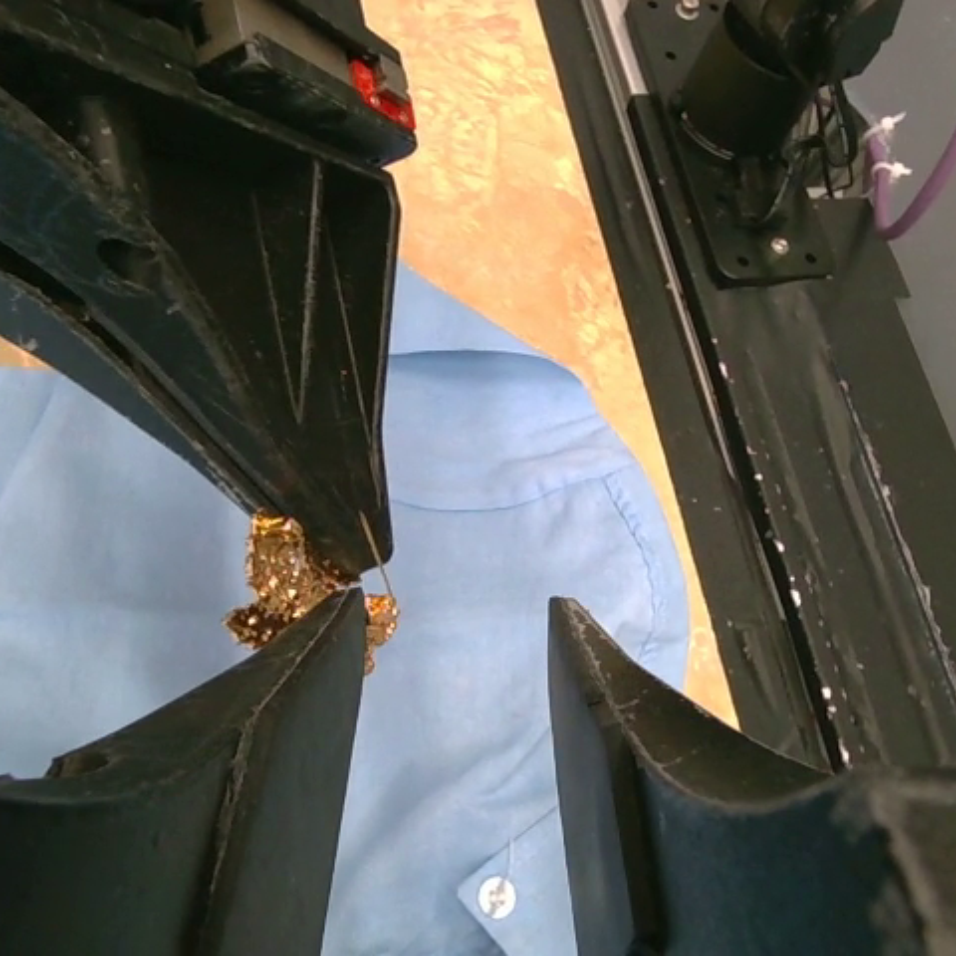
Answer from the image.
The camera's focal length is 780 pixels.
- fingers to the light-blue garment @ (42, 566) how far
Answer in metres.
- 0.205m.
